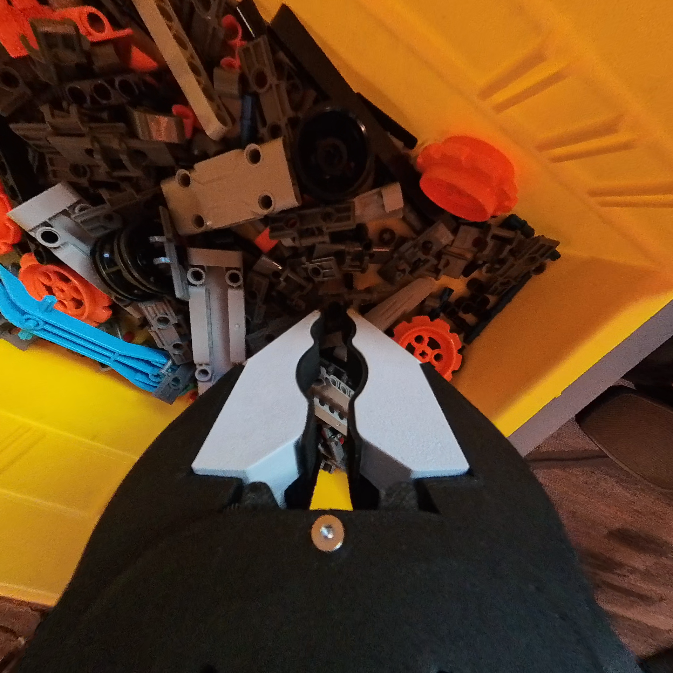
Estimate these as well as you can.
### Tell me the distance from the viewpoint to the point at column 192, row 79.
9.7 cm

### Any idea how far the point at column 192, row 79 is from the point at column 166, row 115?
1.5 cm

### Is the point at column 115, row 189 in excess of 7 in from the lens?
No

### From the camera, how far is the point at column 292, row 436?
7.1 cm

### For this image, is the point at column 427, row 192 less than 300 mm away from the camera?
Yes

